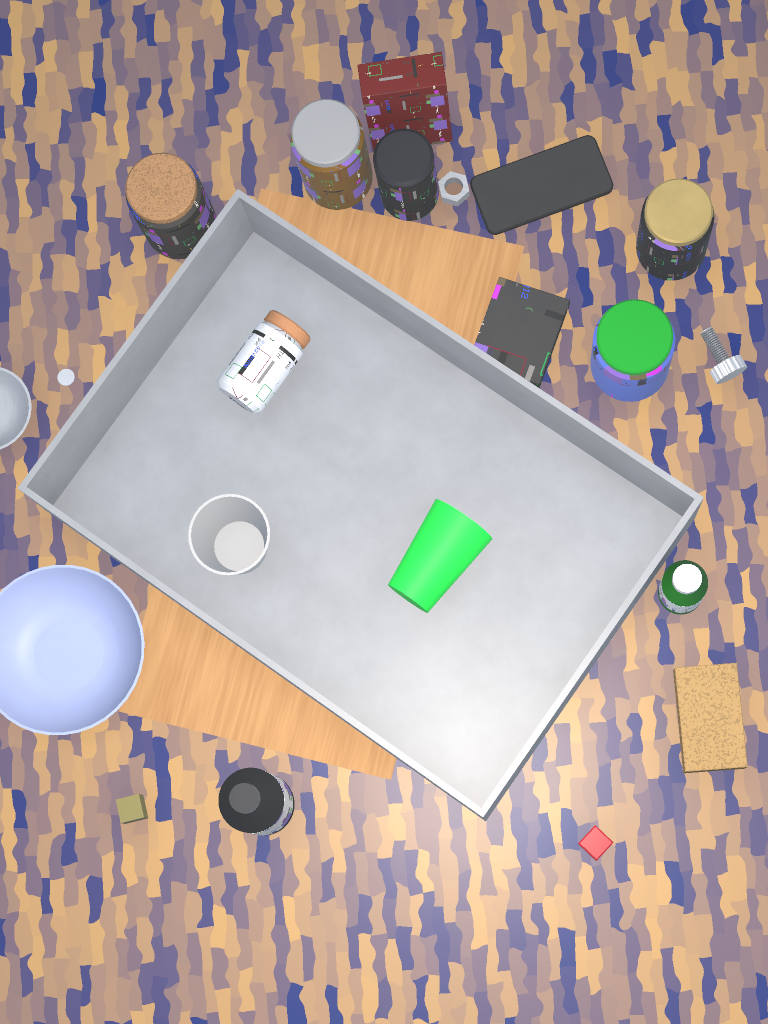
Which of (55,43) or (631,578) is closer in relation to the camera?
(631,578)

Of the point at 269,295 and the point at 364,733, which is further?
the point at 269,295

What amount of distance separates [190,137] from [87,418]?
1.225 ft

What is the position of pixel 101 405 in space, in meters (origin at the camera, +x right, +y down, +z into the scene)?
(-0.307, -0.116, 2.224)

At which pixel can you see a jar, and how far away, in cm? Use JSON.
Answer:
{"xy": [169, 204], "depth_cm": 219.9}

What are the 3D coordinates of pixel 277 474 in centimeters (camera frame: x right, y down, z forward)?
(-11.8, -4.2, 227.2)

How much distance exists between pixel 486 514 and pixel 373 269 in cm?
31.0

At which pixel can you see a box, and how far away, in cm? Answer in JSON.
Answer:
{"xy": [522, 328], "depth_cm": 226.4}

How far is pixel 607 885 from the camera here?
2167 mm

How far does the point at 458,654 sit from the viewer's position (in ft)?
7.285

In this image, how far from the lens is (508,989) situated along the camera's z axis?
2.155m

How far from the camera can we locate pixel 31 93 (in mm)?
2379

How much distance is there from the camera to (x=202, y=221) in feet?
7.411

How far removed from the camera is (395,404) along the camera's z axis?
2276 mm

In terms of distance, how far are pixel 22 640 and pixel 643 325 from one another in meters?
0.758

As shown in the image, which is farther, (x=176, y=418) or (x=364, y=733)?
(x=176, y=418)

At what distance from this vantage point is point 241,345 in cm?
230.2

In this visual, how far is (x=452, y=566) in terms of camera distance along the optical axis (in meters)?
2.177

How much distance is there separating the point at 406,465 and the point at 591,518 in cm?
21.2
